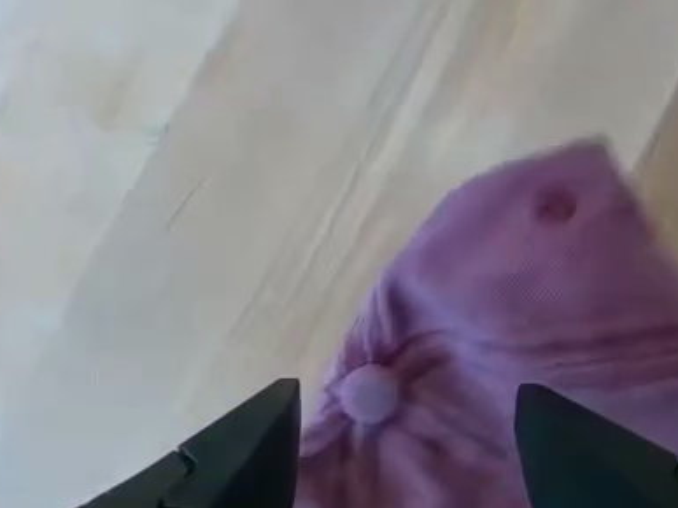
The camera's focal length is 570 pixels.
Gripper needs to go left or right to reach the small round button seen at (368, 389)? In the photo, the small round button seen at (368, 389) is found to the left of the gripper.
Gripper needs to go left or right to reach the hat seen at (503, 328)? In the photo, the hat seen at (503, 328) is found to the right of the gripper.
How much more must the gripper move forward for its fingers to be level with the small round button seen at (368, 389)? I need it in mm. In the gripper's forward direction, the gap from the tips to the small round button seen at (368, 389) measures 45 mm.
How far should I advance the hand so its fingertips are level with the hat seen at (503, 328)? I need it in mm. The approach-axis offset between the TCP and the hat seen at (503, 328) is 38 mm.
